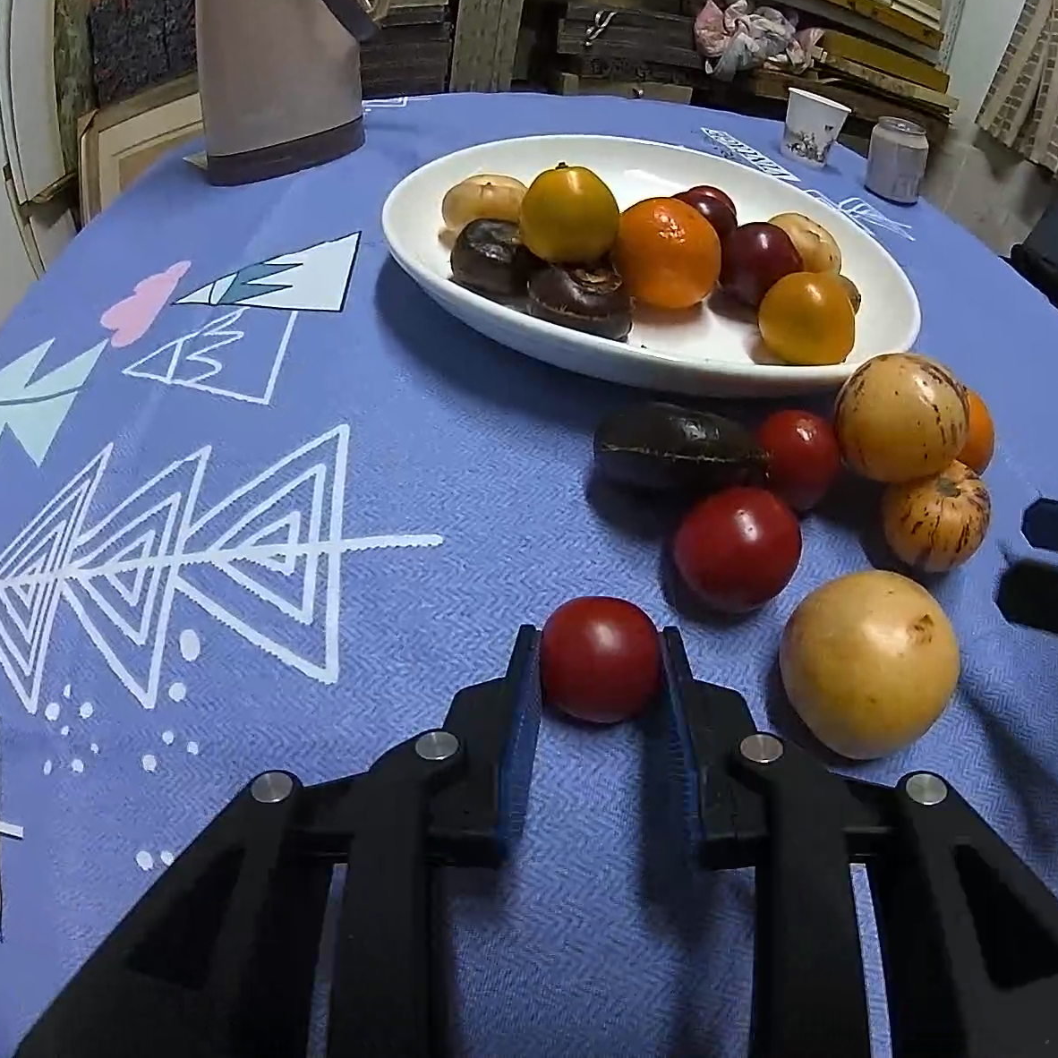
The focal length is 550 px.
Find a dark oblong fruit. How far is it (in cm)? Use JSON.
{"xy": [675, 447], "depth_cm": 13.4}
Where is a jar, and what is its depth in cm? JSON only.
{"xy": [896, 159], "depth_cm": 43.1}
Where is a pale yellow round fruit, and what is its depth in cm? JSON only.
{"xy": [869, 665], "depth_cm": 10.2}
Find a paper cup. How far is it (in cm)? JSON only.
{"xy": [814, 125], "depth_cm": 45.6}
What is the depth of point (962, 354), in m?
0.264
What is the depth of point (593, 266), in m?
0.191
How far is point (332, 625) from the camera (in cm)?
12.5
